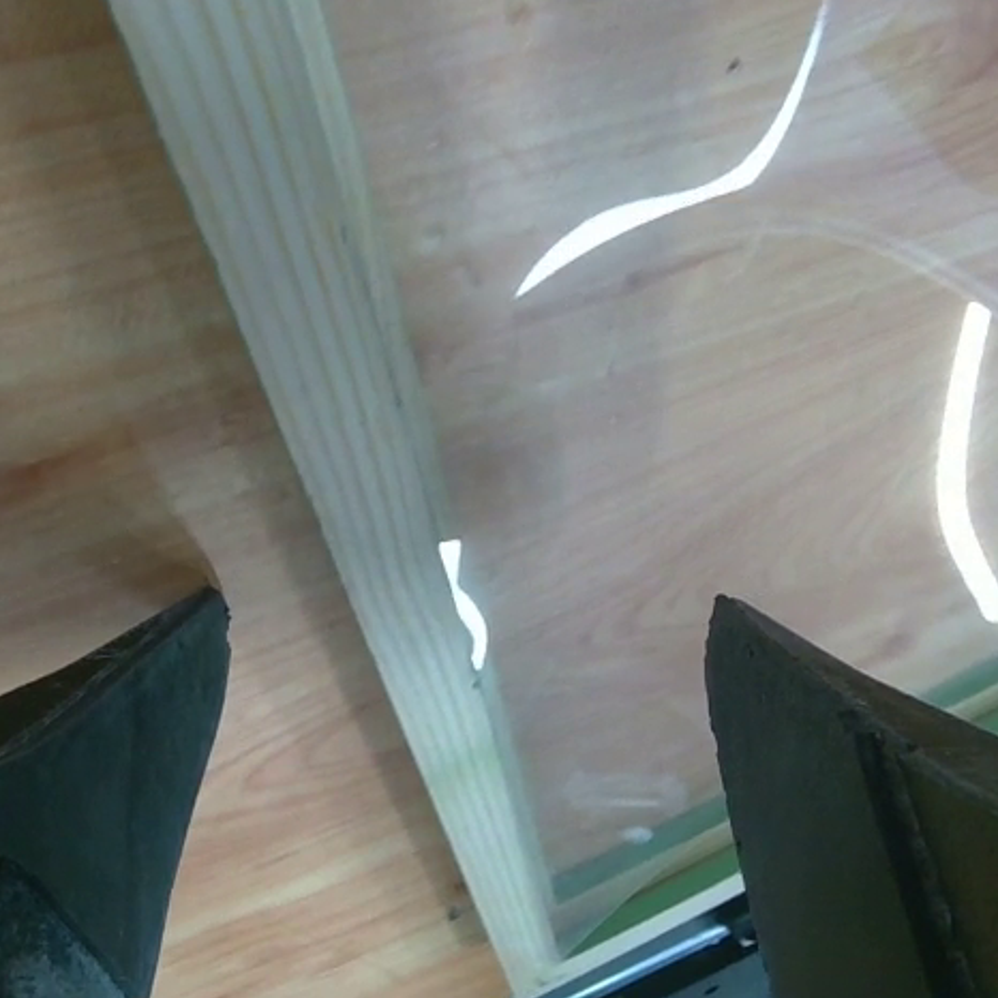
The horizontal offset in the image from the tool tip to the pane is 4 in right.
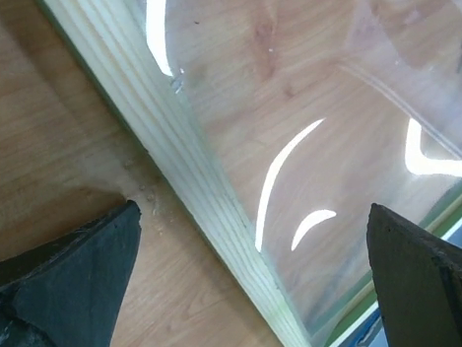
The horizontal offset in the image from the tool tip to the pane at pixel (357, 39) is 2 in right.
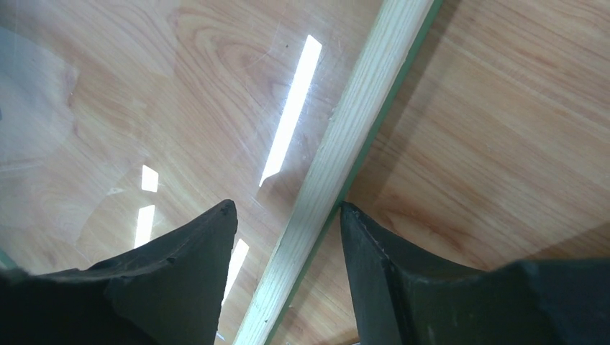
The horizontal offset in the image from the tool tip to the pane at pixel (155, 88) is 3 in left.
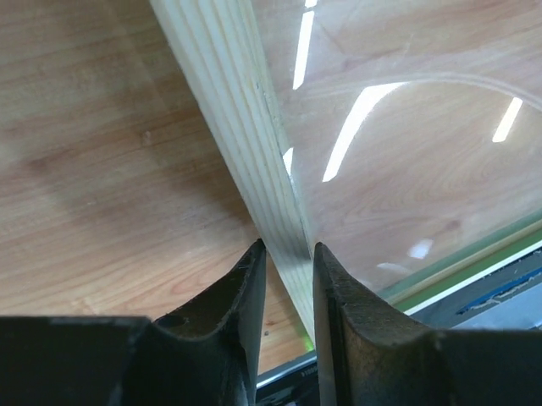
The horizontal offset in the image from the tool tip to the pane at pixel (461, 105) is 3 in right.
